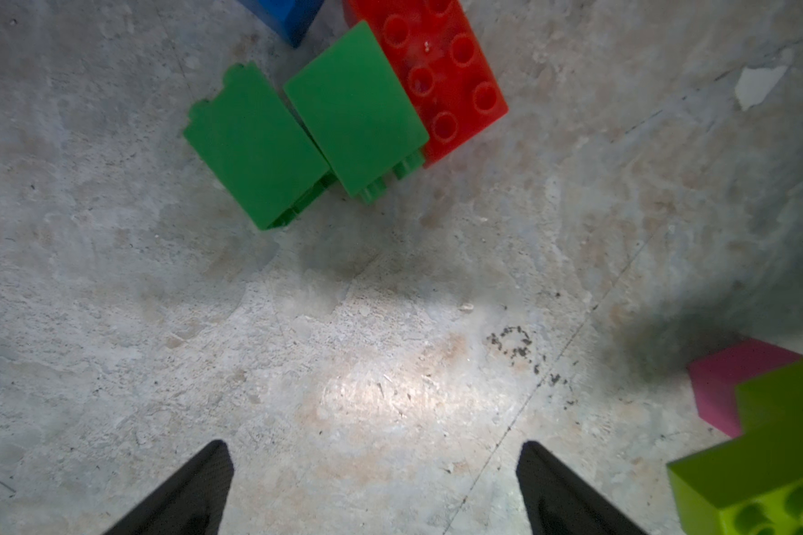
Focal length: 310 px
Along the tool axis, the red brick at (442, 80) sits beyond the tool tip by 62 mm.
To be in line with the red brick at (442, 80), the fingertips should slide 24 mm to the right.
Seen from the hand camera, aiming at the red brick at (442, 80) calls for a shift up.
